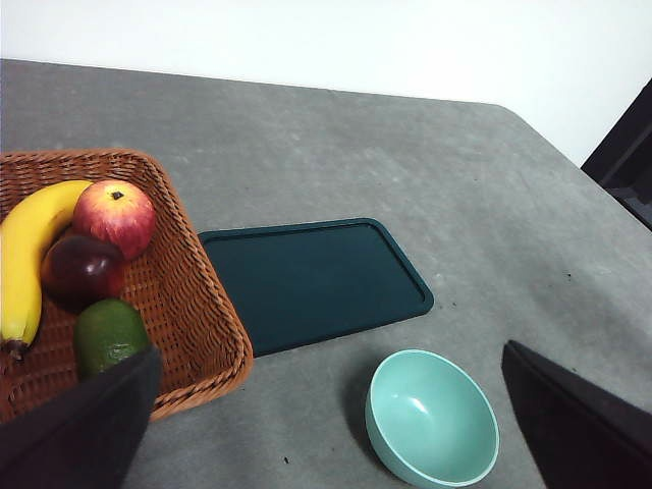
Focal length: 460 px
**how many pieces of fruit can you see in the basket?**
four

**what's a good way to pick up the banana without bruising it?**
grip it gently around the middle and lift it without squeezing hard.

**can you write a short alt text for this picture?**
a basket of fruit, a dark tray and a pale teal bowl sit on a grey table.

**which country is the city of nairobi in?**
kenya

**Please tell me the depth of the maroon fruit located at column 83, row 271 as seen from the camera.**
approx. 36.7 cm

